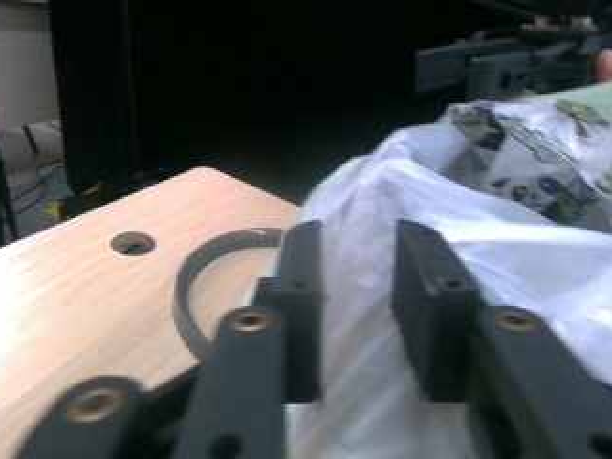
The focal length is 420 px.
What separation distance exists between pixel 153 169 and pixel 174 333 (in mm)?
1384

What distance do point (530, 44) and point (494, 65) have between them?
0.295 feet

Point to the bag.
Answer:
(586, 259)

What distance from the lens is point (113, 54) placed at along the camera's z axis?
1342 mm

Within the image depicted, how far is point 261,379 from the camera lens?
54 millimetres

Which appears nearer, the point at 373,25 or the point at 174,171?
the point at 373,25

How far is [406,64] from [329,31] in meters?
0.249

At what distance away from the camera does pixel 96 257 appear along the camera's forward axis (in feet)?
1.550

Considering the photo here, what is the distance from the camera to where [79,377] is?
34.6 cm

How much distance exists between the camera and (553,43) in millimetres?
259

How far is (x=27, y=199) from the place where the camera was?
161.2cm

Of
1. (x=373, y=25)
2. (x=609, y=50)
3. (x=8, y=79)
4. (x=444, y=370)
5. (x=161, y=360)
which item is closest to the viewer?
(x=444, y=370)

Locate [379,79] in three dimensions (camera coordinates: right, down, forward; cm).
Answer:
(21.3, -43.3, 118.9)

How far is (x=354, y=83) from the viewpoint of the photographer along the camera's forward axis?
1.225 meters

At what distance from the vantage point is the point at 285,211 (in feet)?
2.187

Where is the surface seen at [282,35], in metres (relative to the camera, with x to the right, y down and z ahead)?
(-0.072, -0.596, 1.273)

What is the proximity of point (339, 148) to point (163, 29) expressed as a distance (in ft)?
2.338

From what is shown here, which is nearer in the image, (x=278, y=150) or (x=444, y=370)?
(x=444, y=370)
